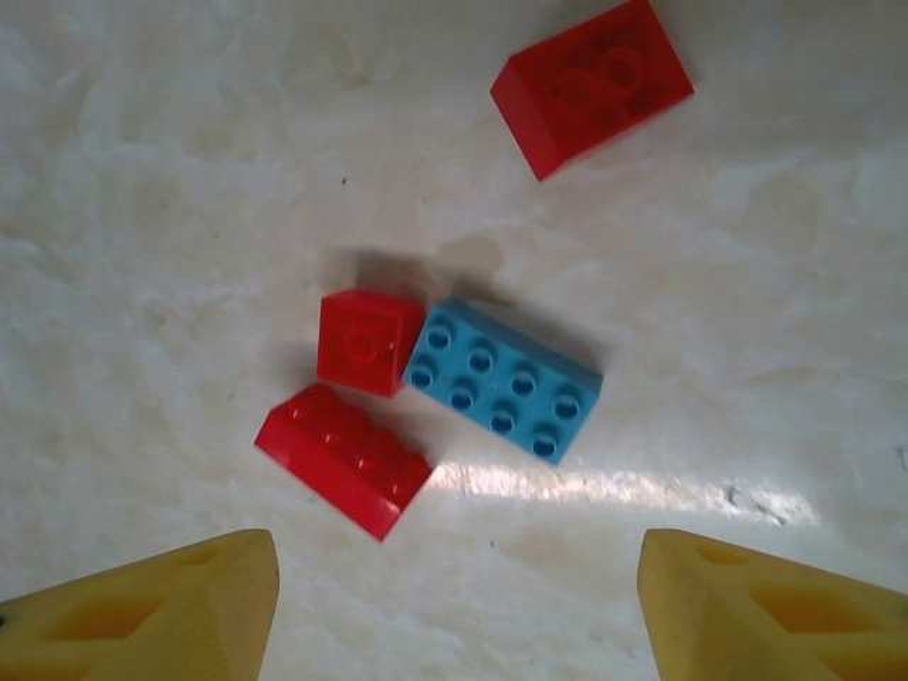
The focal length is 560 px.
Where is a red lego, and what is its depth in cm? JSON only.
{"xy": [598, 78], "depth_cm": 15.6}
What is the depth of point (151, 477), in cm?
28.8
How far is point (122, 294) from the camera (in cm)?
26.0
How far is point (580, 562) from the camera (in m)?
0.221
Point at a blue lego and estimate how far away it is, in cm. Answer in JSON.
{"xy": [528, 393], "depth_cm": 18.5}
